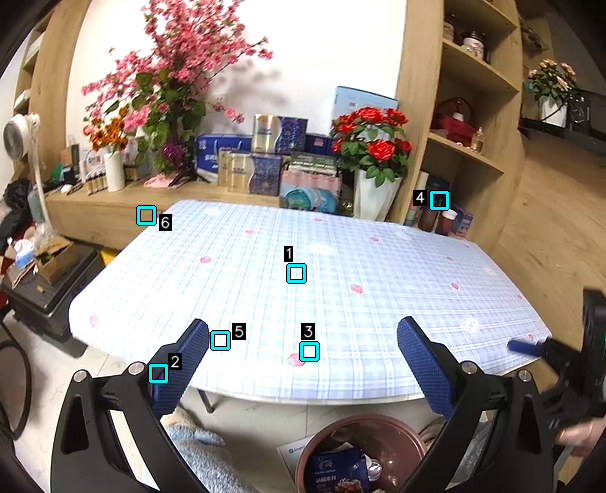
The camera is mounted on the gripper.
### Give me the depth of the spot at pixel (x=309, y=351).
~325 millimeters

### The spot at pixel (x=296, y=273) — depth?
~482 millimeters

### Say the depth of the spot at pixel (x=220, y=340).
~315 millimeters

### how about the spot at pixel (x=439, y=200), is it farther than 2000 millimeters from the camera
no

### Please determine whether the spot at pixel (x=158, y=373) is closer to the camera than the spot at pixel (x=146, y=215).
yes

